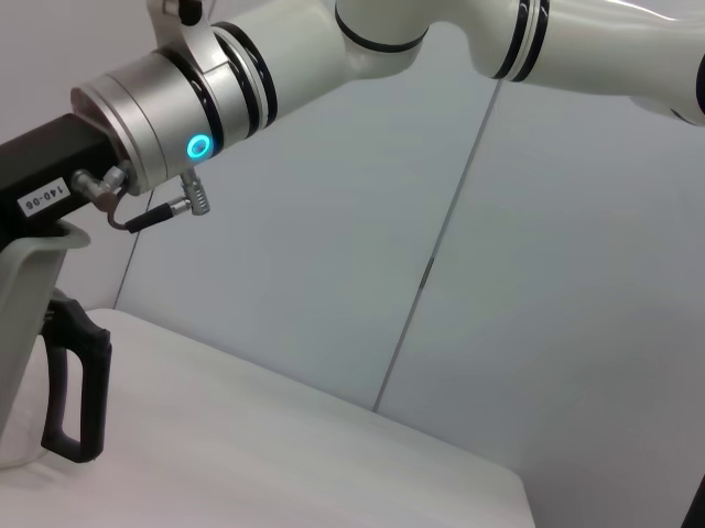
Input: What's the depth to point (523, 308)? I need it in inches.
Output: 33.9 in
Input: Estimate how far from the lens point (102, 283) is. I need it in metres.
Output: 0.899 m
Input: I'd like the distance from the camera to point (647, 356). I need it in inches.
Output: 33.0 in
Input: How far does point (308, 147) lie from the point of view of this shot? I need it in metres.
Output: 0.891 m
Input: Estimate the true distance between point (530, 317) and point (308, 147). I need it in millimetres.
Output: 363 mm
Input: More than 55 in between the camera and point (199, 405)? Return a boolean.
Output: false
